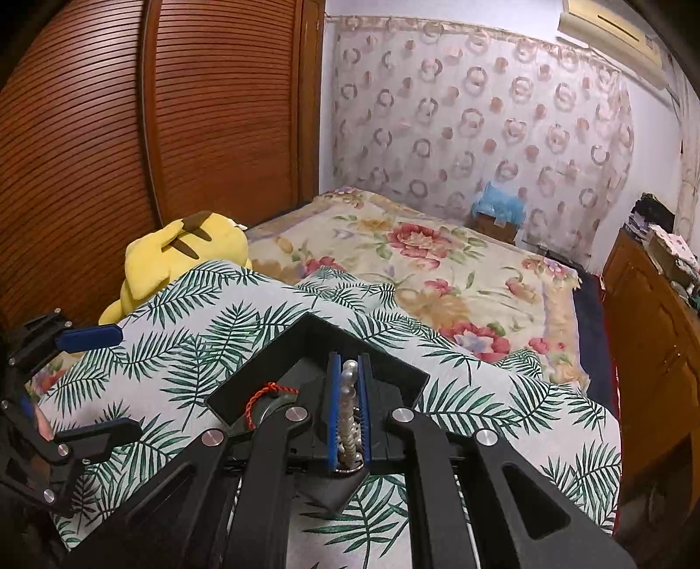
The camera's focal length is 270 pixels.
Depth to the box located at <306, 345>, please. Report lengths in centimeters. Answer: 26.7 cm.
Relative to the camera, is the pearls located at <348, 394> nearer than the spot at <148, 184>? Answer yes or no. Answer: Yes.
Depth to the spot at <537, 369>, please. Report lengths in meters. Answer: 0.492 m.
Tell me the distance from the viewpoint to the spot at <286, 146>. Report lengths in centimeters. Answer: 109.5 cm.
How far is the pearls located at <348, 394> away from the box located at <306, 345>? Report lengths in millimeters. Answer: 156 mm.
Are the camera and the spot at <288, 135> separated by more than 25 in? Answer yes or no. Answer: Yes.
